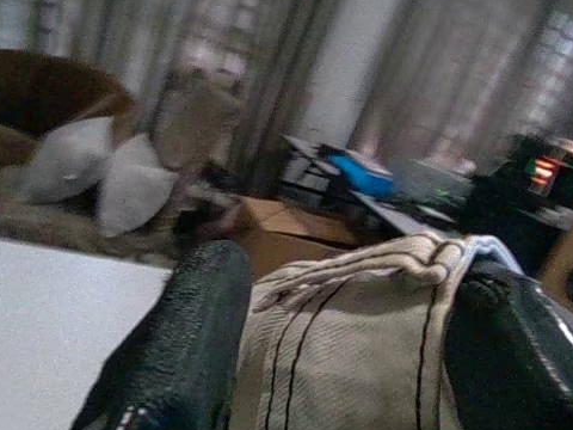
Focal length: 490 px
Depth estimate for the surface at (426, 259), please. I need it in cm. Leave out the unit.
9.7
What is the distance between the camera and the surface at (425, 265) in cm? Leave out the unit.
9.5
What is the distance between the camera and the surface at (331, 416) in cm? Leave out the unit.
9.5
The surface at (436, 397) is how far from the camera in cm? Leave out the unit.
8.5
